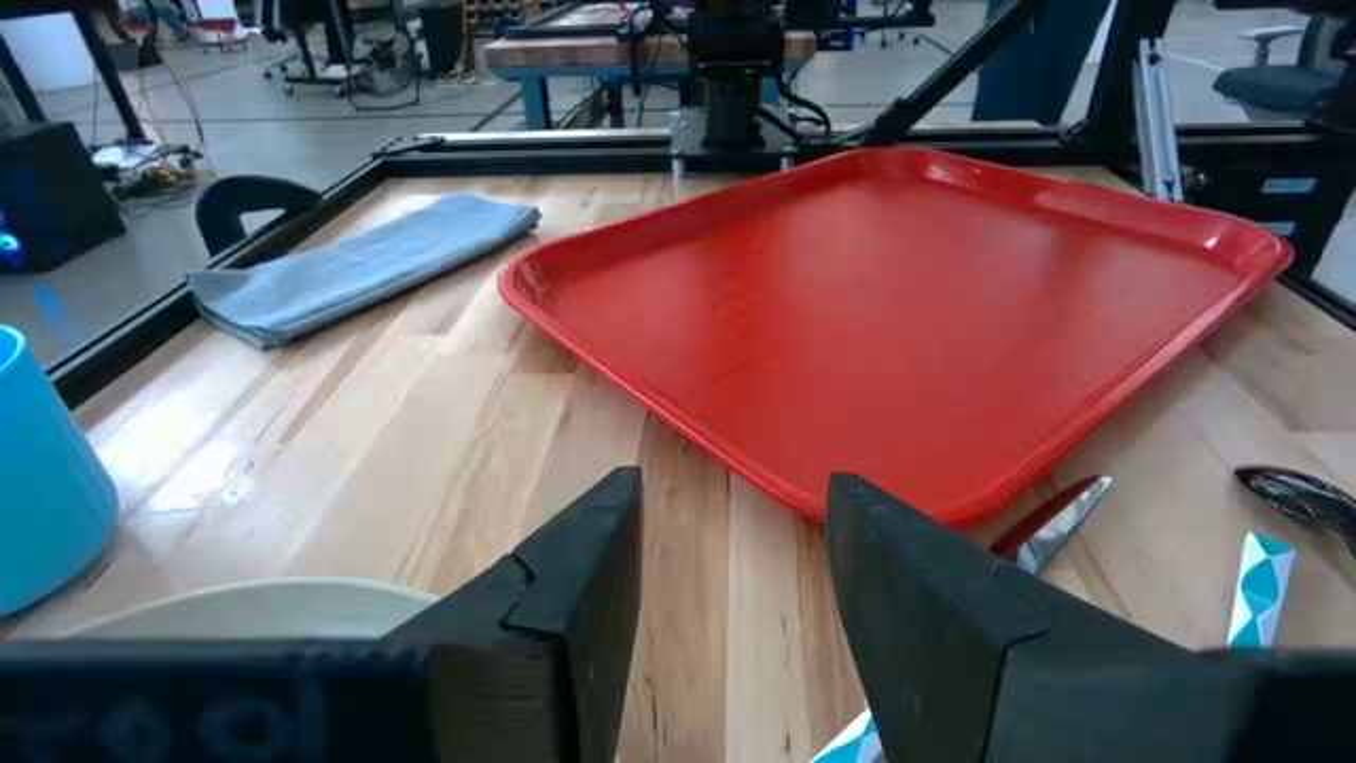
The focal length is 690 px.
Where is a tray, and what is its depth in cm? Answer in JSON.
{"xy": [893, 314], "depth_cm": 44.5}
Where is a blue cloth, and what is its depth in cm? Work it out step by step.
Location: (276, 299)
Opposite edges: (205, 317), (540, 217)
Size in pixels = sqrt((540 - 205)^2 + (317 - 217)^2) = 350 px
Actual size ≈ 25.5 cm
Depth = focal length * actual size / size in pixels = 690 * 25.5 / 350 = 50.3 cm
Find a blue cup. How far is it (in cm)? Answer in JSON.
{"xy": [58, 494], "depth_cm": 27.3}
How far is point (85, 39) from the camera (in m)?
3.645
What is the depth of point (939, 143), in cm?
72.3
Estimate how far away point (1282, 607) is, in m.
0.252
